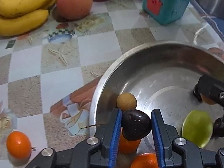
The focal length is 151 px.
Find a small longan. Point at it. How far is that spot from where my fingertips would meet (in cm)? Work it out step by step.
Where the fingertips would meet: pixel (134, 112), depth ≈ 13.1 cm
Small longan: pixel (126, 101), depth ≈ 17.8 cm
Forward = object depth − fingertip depth = 17.8 − 13.1 = 4.7 cm
Right of the fingertips ≈ -0.9 cm
Down from the fingertips ≈ 0.0 cm
Straight-line distance = √(forward² + right² + down²) = √(4.7² + (-0.9)² + 0.0²) = 4.8 cm
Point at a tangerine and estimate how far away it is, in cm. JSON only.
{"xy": [18, 144], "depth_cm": 12.3}
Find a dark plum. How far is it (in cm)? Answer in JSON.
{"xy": [136, 127], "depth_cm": 11.5}
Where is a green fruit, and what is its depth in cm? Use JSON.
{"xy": [197, 128], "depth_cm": 15.6}
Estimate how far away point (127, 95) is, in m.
0.18
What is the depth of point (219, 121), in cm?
18.0
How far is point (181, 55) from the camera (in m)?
0.23
